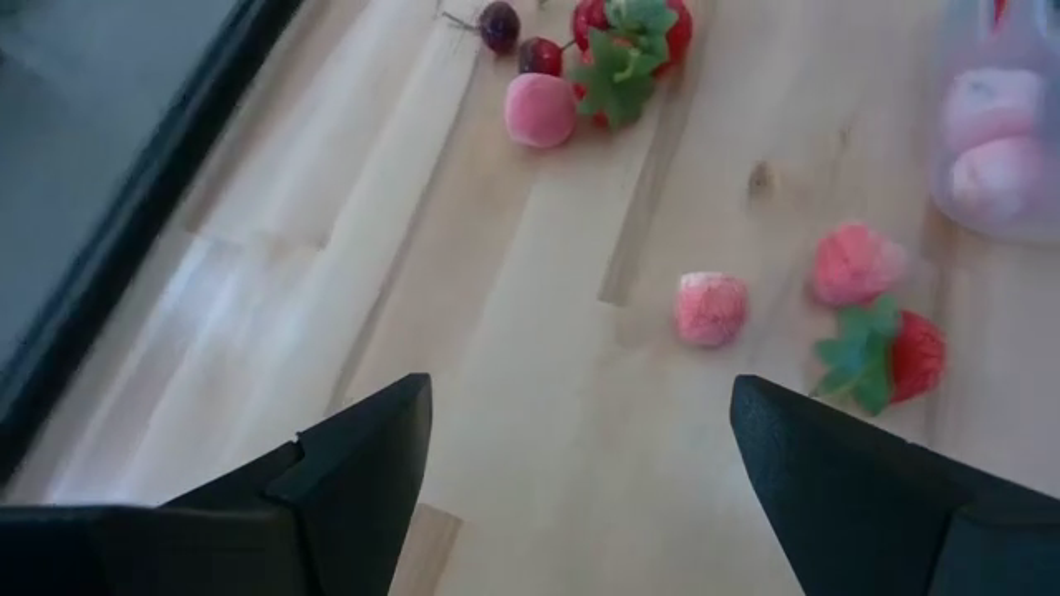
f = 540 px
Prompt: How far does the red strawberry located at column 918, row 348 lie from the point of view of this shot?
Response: Estimated at 0.164 m.

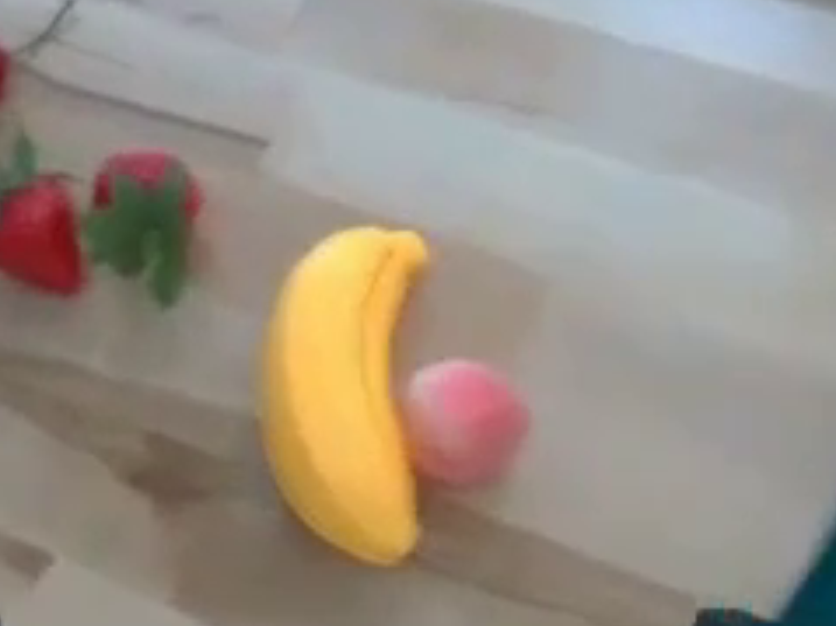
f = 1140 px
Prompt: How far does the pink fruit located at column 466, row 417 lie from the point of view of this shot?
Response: Estimated at 0.286 m.

